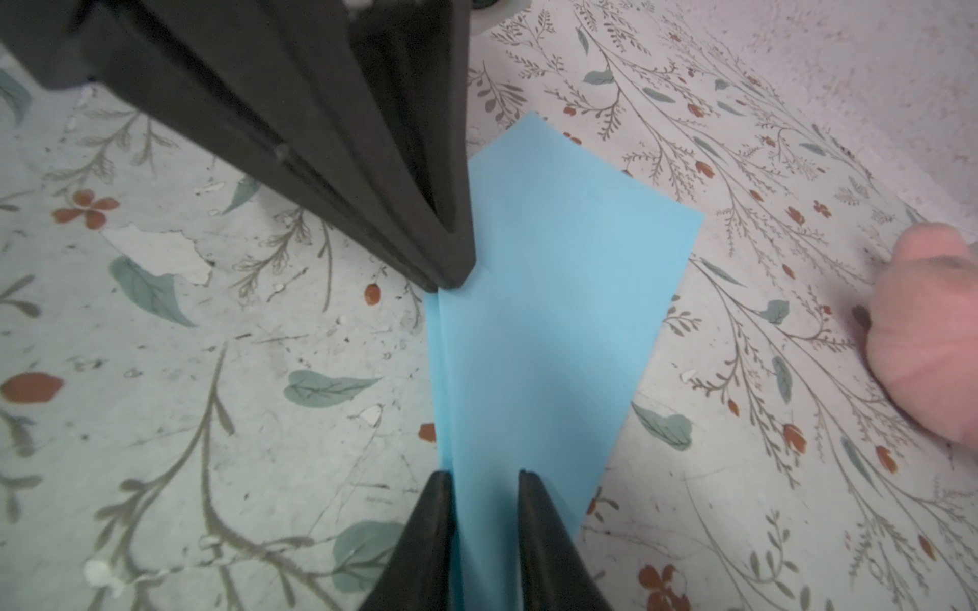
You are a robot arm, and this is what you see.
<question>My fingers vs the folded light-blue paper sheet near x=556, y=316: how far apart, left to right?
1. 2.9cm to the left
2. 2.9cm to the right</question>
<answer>2</answer>
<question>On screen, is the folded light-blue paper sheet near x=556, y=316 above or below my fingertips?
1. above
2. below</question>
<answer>1</answer>
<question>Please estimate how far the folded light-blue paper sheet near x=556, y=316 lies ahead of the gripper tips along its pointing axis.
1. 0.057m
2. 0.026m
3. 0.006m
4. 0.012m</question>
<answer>1</answer>
